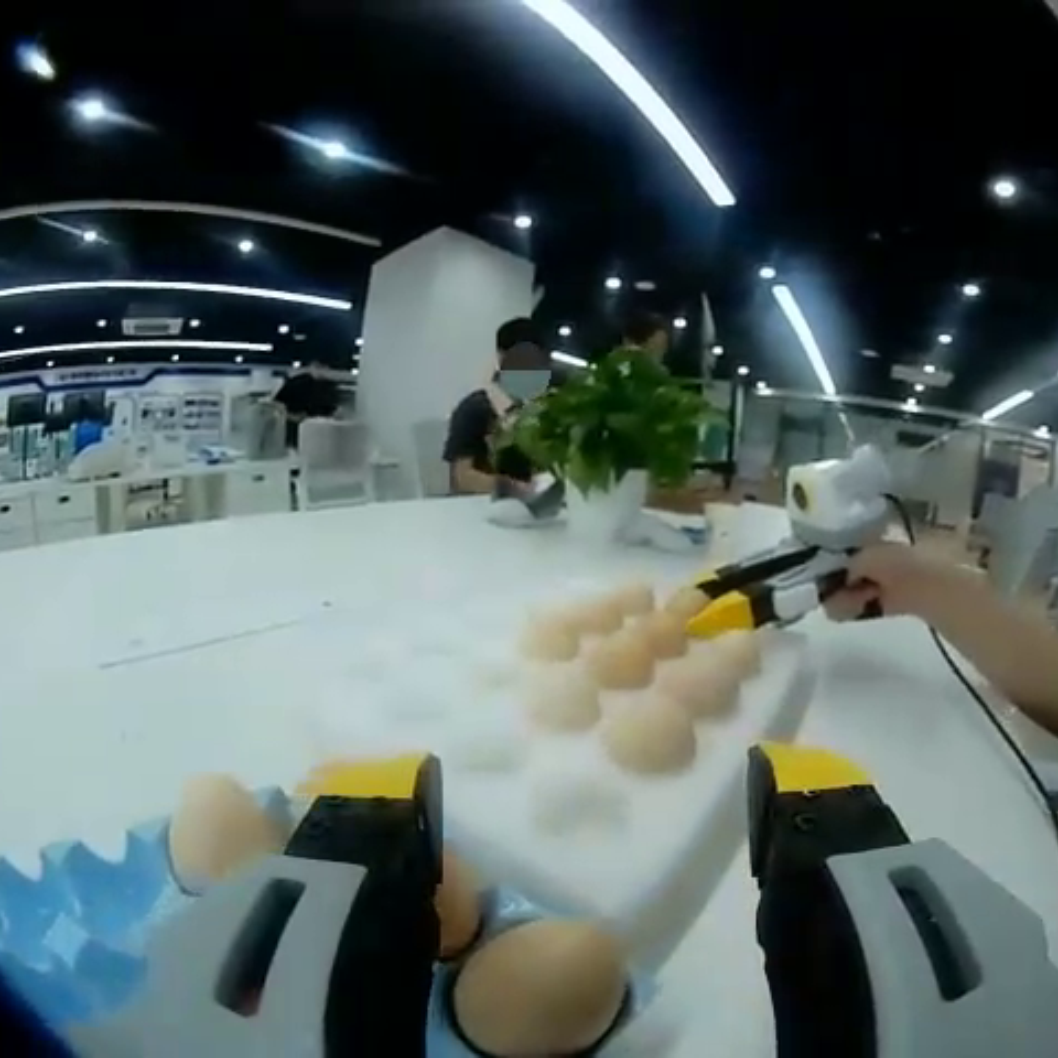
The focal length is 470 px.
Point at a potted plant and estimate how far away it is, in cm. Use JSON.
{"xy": [613, 430], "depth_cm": 70.1}
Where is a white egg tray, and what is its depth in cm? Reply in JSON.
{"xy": [618, 847], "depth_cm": 13.3}
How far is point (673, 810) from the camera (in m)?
0.153
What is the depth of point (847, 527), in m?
0.308
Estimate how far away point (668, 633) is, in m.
0.289
